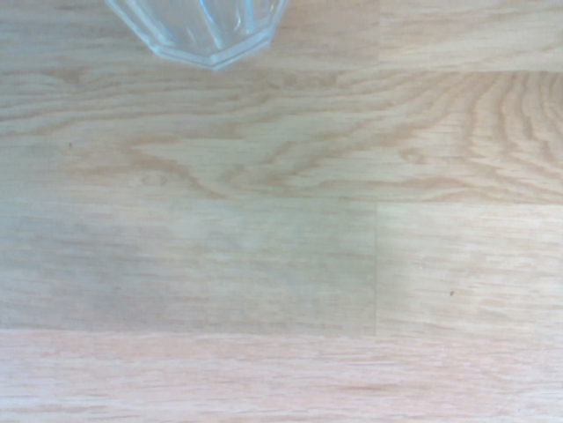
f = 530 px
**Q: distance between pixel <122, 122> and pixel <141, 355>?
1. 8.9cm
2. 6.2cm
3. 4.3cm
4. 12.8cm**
1

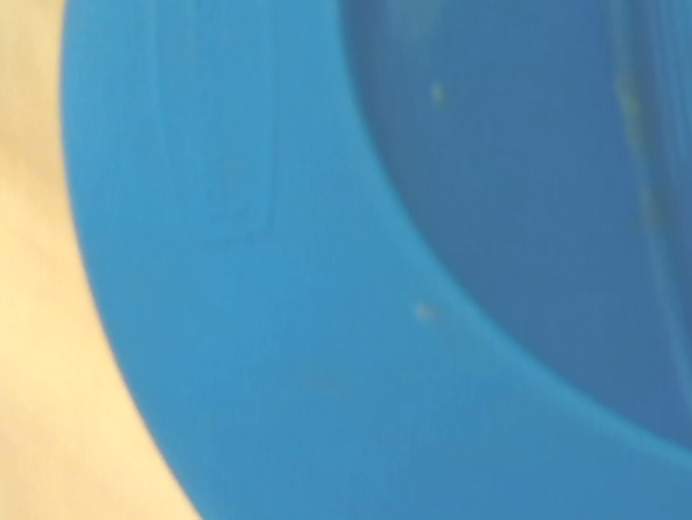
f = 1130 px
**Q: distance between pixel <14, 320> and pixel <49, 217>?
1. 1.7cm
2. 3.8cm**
2

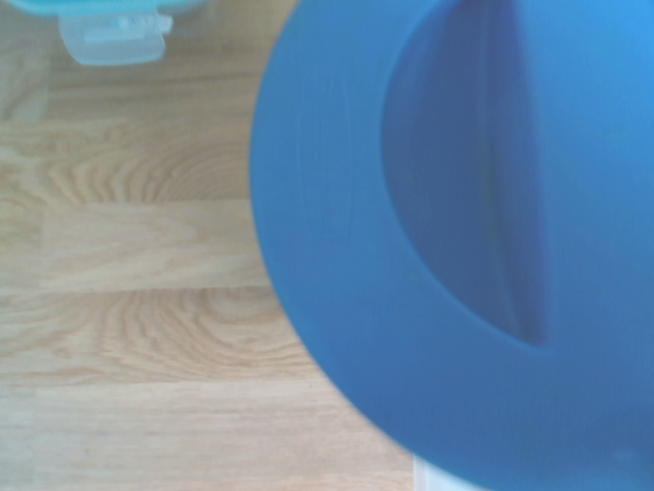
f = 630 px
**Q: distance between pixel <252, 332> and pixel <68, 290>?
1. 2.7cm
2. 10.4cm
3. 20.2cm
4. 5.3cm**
2

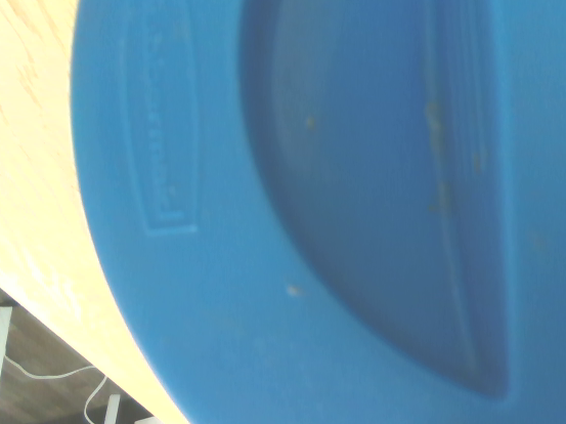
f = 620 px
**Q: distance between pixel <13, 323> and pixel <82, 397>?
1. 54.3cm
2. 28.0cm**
1

